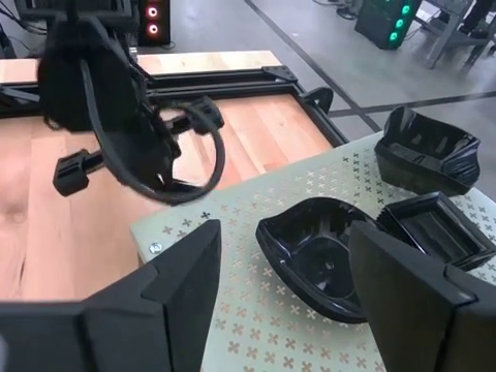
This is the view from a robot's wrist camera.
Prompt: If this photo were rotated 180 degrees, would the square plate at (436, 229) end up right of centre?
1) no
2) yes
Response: 1

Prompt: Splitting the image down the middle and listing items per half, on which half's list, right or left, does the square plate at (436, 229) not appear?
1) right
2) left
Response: 2

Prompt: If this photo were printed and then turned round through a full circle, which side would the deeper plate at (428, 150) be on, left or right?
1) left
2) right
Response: 2

